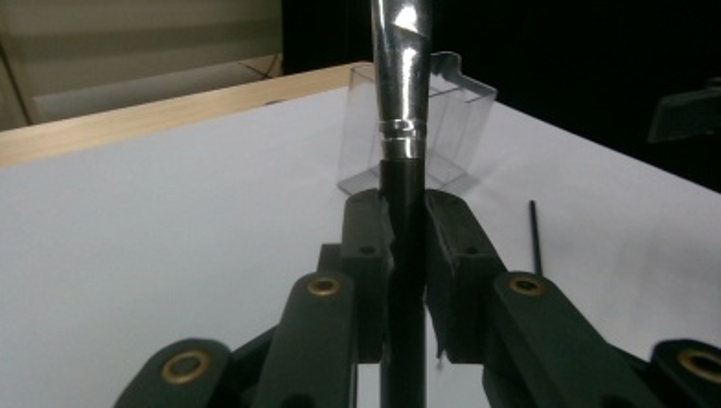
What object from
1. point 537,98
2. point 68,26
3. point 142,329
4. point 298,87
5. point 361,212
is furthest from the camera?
point 68,26

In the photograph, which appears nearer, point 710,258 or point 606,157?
point 710,258

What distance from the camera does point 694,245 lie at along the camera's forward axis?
342mm

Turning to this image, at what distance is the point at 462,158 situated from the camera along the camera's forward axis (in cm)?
34.9

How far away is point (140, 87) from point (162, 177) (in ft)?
4.27

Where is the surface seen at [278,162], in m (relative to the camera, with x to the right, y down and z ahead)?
(-0.071, -0.036, 0.347)

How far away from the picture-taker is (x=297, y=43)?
134.6 centimetres

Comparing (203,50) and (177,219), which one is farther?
(203,50)

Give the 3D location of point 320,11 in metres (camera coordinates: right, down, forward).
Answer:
(-0.132, -0.643, 1.317)

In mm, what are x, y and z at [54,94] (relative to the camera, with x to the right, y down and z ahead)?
(-944, -338, 1217)

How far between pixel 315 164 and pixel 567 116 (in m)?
0.68

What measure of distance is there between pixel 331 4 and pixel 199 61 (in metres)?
0.56

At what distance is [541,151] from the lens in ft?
1.46

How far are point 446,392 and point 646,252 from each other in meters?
0.23

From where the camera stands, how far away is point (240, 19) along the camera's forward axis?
153.7cm

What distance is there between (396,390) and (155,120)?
415 millimetres

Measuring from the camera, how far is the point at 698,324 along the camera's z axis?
26.8 centimetres

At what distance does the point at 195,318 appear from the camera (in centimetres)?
21.6

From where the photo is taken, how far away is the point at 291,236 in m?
0.28

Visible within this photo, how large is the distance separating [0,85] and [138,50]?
38.7cm

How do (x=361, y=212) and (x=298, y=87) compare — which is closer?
(x=361, y=212)

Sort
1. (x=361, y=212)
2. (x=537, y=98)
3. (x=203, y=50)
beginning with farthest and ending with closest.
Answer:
(x=203, y=50) → (x=537, y=98) → (x=361, y=212)

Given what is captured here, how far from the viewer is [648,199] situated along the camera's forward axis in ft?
1.29
